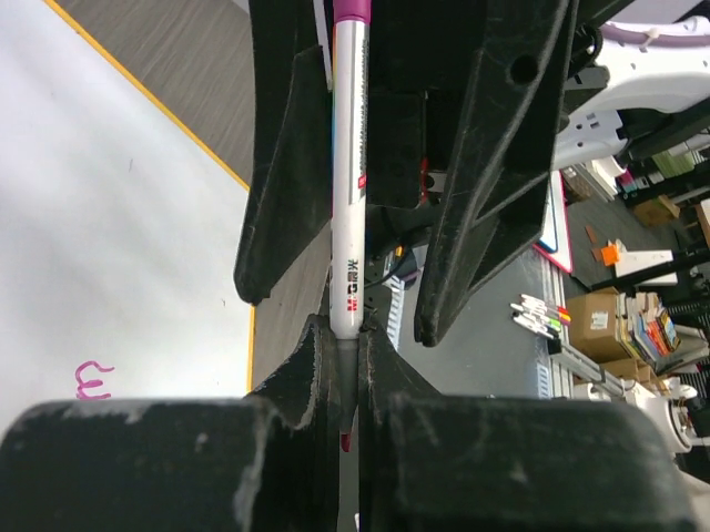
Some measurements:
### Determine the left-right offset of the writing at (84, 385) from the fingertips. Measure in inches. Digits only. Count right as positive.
-6.0

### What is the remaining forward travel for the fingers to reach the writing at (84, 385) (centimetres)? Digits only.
2.7

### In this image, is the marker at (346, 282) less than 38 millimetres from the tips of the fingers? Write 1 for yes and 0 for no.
1

